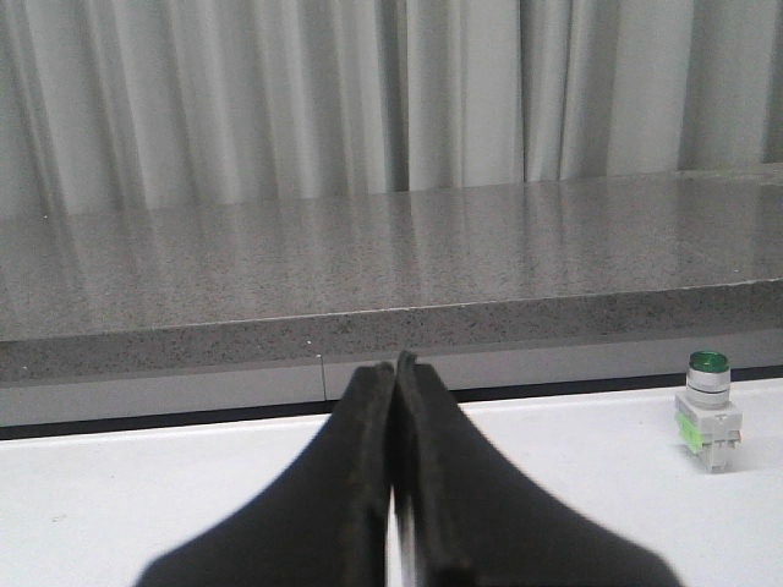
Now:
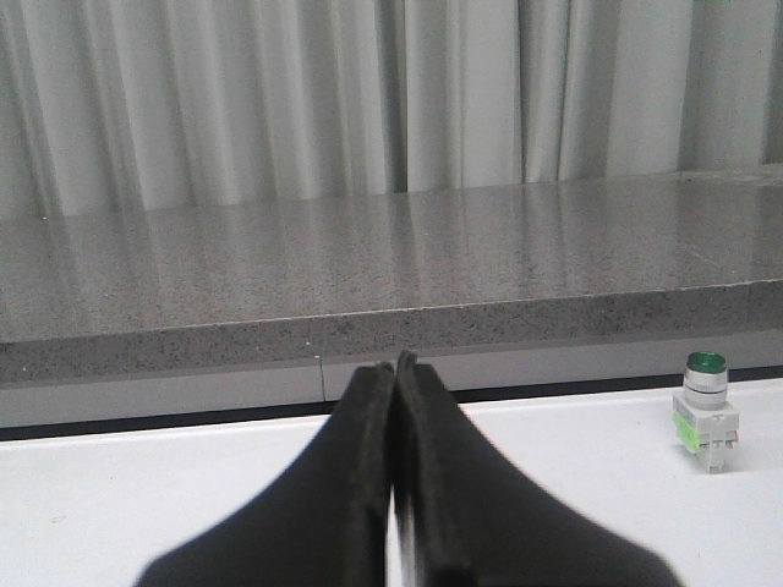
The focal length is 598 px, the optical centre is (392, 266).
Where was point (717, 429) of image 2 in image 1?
[719, 429]
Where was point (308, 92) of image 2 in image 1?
[310, 91]
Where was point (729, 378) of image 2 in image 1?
[732, 378]
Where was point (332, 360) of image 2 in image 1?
[333, 359]
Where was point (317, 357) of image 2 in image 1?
[318, 356]
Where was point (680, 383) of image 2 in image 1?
[683, 382]
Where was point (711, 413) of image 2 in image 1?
[713, 413]
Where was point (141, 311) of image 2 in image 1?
[142, 309]
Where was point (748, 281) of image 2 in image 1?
[750, 281]
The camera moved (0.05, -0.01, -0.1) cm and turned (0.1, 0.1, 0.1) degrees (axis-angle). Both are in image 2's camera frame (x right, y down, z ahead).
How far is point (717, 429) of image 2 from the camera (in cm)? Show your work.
Match in image 1: (719, 429)
Lens distortion: small
Without the rotation = (719, 429) rotated by (-0.1, -0.1, -0.1) degrees = (718, 429)
Disparity in x = 718 - 717 = 1 px, too small to triangulate
Depth by eye ~ 40.9 cm
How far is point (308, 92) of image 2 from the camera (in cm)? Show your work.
Match in image 1: (310, 91)
Lens distortion: small
Without the rotation = (310, 91) rotated by (-0.1, -0.1, -0.1) degrees = (309, 92)
Disparity in x = 309 - 308 = 1 px, too small to triangulate
Depth by eye ~ 106.3 cm
